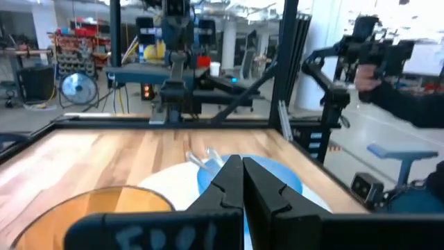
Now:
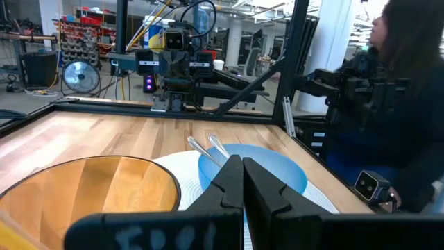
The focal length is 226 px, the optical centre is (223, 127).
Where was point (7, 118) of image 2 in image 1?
[9, 141]
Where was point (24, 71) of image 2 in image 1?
[22, 86]
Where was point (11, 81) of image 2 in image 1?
[10, 97]
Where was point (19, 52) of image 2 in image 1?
[15, 68]
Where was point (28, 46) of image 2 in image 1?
[24, 61]
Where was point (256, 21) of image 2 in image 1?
[249, 22]
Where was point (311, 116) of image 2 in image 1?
[307, 117]
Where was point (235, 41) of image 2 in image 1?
[230, 43]
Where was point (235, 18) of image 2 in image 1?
[228, 20]
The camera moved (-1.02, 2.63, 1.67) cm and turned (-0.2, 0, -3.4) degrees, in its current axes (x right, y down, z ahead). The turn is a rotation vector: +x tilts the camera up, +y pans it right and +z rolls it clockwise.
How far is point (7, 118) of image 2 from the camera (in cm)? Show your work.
Same point in image 1: (9, 141)
Lens distortion: small
Without the rotation = (9, 141) rotated by (0.2, 0, 3.4) degrees = (9, 127)
Disparity in y = 127 - 118 = 9 px, too small to triangulate
Estimated depth: about 63.0 cm
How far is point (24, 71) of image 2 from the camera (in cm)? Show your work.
Same point in image 1: (22, 86)
Lens distortion: small
Without the rotation = (22, 86) rotated by (0.2, 0, 3.4) degrees = (25, 73)
Disparity in y = 73 - 71 = 2 px, too small to triangulate
Estimated depth: about 323.7 cm
